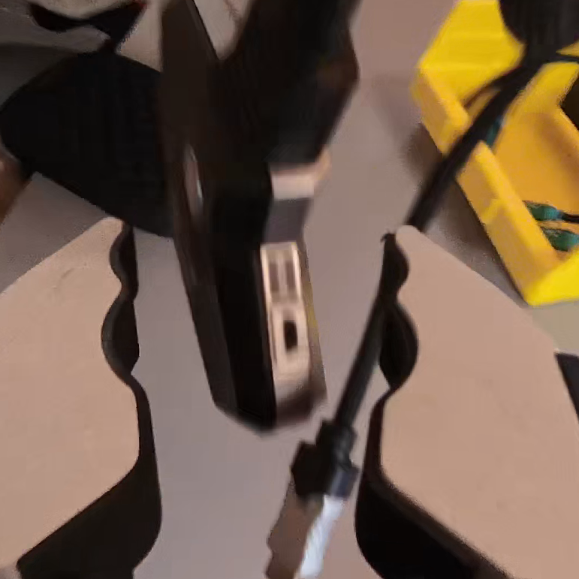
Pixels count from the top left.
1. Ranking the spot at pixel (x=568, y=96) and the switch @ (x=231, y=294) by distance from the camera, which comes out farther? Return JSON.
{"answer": "spot at pixel (x=568, y=96)"}
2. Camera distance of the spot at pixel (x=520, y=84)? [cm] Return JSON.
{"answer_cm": 15.9}
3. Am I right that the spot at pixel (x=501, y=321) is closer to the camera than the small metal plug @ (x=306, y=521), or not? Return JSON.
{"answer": true}
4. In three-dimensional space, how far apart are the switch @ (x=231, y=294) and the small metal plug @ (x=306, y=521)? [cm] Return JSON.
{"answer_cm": 6.5}
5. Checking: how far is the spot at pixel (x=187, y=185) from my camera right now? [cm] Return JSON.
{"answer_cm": 12.2}
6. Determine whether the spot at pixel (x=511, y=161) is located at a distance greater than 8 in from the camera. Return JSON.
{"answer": true}
